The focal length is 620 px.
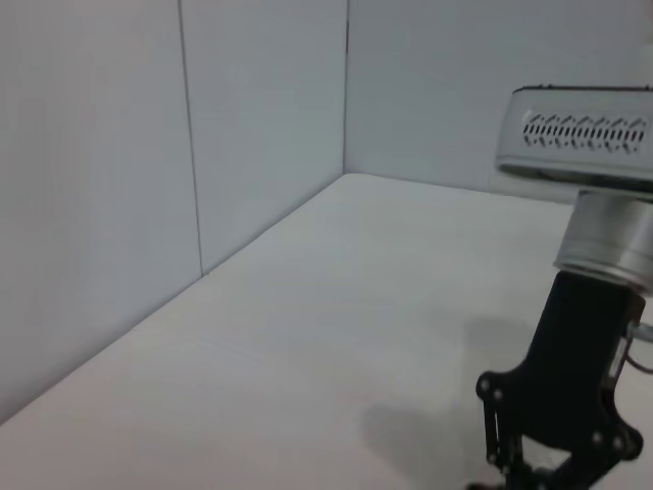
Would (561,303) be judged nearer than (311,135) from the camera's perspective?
Yes

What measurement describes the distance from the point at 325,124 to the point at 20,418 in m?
0.561

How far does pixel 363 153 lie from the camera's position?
957mm

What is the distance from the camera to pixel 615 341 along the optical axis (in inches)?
12.69

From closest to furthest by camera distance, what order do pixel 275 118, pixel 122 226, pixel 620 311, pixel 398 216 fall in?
pixel 620 311
pixel 122 226
pixel 275 118
pixel 398 216

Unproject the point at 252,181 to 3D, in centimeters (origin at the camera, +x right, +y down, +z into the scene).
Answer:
(-7.8, -7.7, 72.2)

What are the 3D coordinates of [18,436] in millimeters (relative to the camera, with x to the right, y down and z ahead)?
(-216, 136, 451)

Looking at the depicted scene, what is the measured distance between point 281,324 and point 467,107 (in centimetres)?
45.5

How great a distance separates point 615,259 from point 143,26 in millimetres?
395

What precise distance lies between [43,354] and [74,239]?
0.094m

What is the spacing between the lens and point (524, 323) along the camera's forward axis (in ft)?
1.969

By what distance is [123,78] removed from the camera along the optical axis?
19.70 inches

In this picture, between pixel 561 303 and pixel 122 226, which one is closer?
pixel 561 303

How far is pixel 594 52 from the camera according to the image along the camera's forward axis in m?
0.778

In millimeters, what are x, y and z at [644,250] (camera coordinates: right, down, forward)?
(166, 1, 321)

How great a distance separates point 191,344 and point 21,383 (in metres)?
0.138

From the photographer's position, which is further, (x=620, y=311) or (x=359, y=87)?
(x=359, y=87)

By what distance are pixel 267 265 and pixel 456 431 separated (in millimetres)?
304

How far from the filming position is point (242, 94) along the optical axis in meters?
0.663

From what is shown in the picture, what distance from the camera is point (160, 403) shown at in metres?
0.485

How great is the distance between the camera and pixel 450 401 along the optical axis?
494 millimetres

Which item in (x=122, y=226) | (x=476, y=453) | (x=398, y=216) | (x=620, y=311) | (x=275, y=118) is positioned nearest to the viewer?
(x=620, y=311)

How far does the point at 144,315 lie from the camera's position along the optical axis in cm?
59.4
